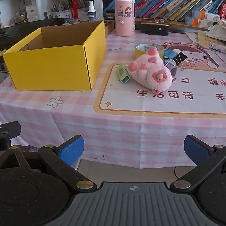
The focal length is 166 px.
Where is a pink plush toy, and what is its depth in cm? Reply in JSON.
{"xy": [150, 71], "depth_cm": 35.2}
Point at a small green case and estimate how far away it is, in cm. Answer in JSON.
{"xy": [123, 74], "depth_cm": 40.5}
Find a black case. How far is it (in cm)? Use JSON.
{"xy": [154, 27], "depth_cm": 68.4}
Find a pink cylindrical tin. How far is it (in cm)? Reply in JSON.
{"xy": [124, 18], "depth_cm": 62.9}
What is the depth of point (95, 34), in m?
0.39
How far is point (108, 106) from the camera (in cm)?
34.7
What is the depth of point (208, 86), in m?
0.40
